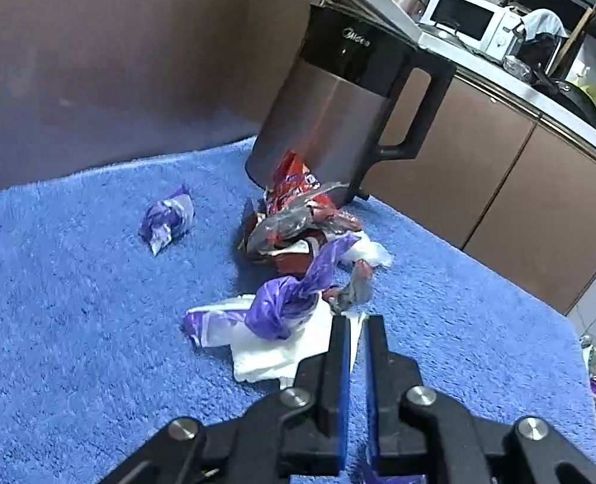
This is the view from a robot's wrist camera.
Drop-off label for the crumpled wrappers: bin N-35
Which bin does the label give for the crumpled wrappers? The label says the wrappers go in bin N-35.
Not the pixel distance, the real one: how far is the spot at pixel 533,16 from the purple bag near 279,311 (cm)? 138.0cm.
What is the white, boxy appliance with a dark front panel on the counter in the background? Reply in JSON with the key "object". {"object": "microwave"}
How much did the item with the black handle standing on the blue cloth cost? Can't tell from the photo
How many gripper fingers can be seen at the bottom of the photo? Two fingers
